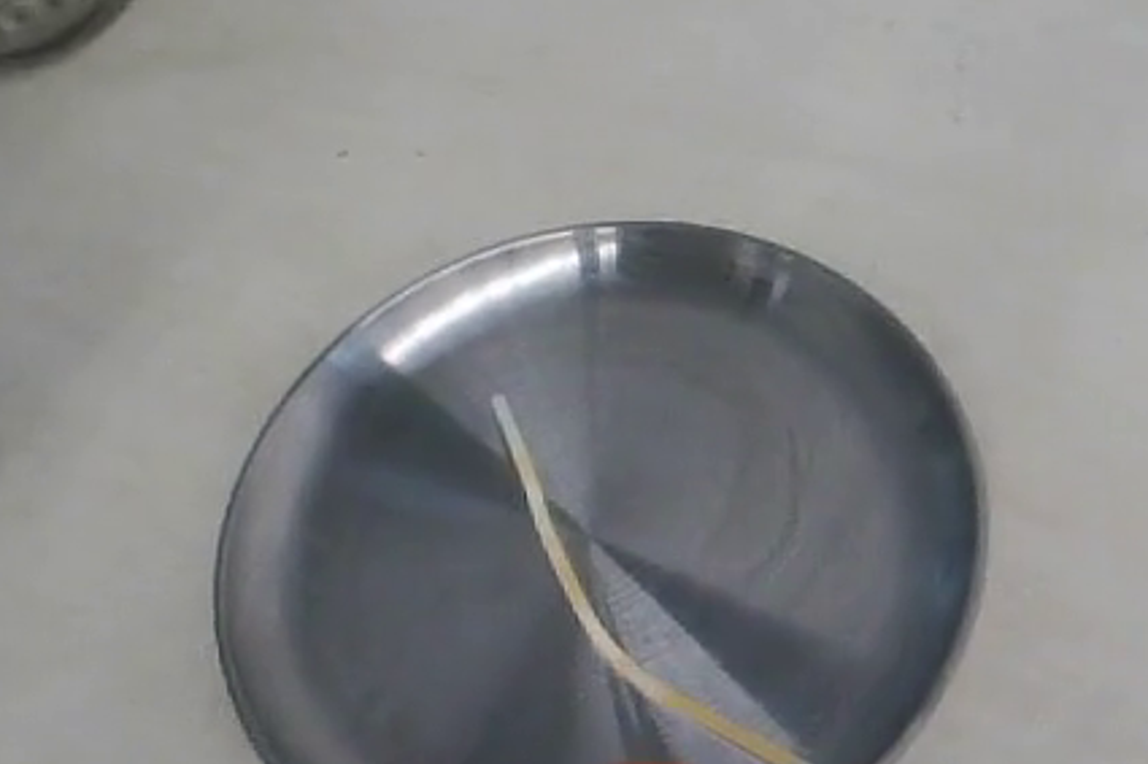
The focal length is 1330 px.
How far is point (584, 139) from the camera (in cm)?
56.4
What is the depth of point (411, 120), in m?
0.591
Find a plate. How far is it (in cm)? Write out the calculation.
Pixel: (752, 444)
Endpoints: (216, 571), (982, 524)
Size in pixels = √((982 − 216)² + (571 − 524)²) = 767 px
True size ≈ 26.1 cm
Depth = focal length × true size / size in pixels = 1330 × 26.1 / 767 = 45.3 cm
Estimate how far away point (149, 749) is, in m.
0.457
